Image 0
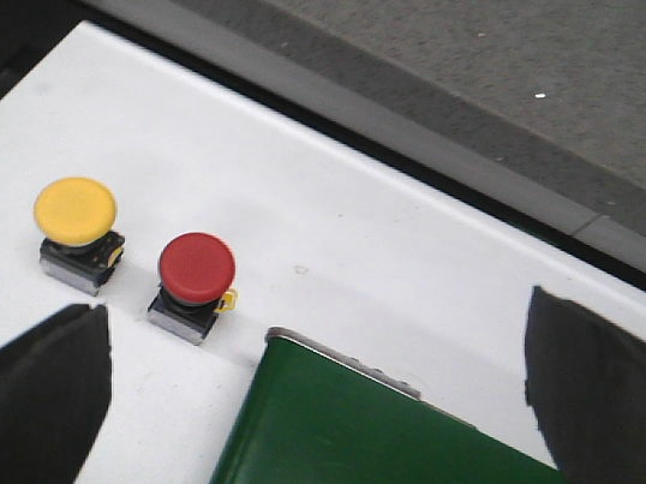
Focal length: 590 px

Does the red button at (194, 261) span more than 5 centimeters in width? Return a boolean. False
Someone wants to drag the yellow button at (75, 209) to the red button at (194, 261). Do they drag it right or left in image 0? Right
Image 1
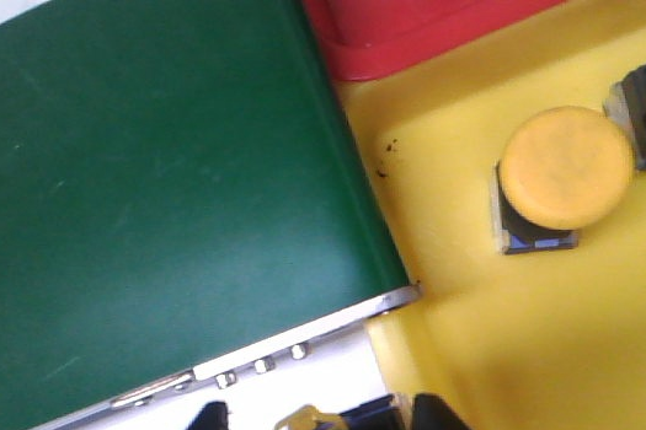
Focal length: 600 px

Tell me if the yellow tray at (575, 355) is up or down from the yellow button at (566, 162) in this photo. Down
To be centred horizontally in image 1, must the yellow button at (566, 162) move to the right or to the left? Left
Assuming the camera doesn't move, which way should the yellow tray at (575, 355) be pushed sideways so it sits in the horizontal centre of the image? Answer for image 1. Left
